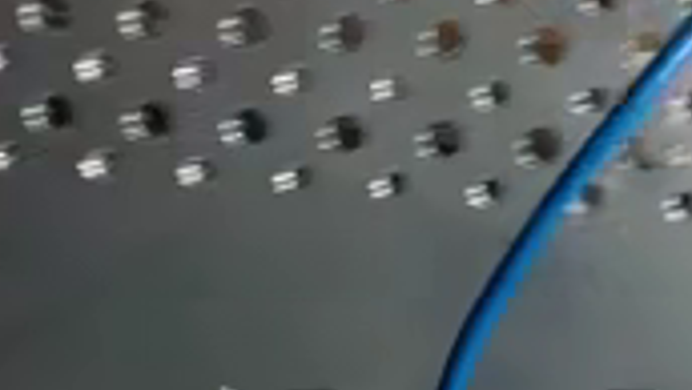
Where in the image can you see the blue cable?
(645, 86)

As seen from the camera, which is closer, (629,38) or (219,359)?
(629,38)

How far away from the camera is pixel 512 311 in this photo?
0.25 metres

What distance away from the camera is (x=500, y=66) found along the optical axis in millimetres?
243

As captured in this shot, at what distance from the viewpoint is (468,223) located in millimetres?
249

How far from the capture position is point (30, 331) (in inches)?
10.41

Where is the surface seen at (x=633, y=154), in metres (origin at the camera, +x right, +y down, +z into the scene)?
(0.058, -0.008, 0.242)

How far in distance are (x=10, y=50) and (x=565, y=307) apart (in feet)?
0.41

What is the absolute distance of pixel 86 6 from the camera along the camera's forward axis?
0.25 m

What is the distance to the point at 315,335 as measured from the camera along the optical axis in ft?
0.84

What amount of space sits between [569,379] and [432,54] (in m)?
0.07

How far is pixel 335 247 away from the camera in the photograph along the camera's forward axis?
0.25 metres

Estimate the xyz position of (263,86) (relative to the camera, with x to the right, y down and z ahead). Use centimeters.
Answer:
(-1.6, -2.2, 25.0)

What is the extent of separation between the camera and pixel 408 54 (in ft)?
0.81

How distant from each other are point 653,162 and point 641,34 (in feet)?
0.08
